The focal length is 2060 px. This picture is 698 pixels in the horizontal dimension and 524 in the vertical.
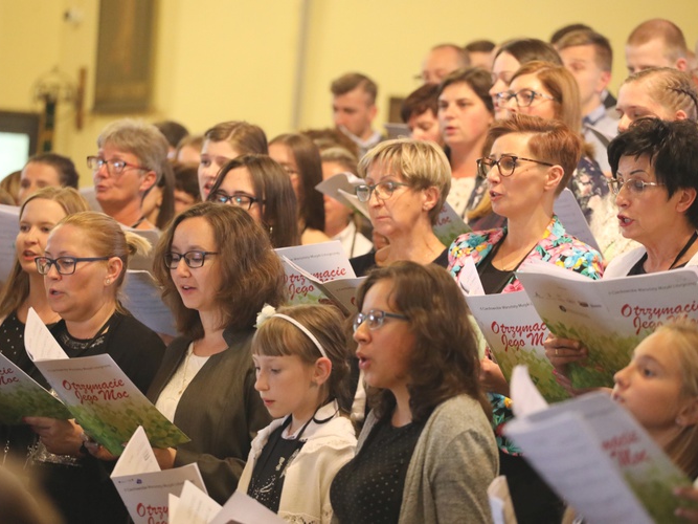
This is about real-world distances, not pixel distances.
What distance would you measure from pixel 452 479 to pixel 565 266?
1.54 m

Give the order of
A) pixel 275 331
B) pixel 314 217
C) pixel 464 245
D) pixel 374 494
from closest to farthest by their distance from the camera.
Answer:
pixel 374 494 < pixel 275 331 < pixel 464 245 < pixel 314 217

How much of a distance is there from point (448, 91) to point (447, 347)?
421 cm

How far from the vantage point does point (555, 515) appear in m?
5.28

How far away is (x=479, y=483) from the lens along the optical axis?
4214 mm

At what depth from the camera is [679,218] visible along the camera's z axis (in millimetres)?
5319

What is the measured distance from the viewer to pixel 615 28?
13.5m

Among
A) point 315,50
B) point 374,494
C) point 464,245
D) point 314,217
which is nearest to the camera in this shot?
point 374,494

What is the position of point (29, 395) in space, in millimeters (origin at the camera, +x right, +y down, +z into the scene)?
(-892, 373, 5766)

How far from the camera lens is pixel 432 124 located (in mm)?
9611

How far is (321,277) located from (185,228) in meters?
0.42

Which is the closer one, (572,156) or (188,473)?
(188,473)

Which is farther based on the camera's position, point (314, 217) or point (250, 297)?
point (314, 217)

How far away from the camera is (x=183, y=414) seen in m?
5.66

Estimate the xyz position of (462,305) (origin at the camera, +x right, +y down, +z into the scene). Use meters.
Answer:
(0.25, 0.10, 4.57)

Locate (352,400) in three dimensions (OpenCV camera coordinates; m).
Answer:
(0.01, 0.37, 5.47)

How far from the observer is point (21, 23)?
19.6 m

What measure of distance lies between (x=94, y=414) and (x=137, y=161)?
337cm

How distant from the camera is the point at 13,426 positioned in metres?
6.42

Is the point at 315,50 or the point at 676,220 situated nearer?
the point at 676,220

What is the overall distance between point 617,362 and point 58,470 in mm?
2199

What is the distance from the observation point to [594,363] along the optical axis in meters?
4.60

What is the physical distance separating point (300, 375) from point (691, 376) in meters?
1.54
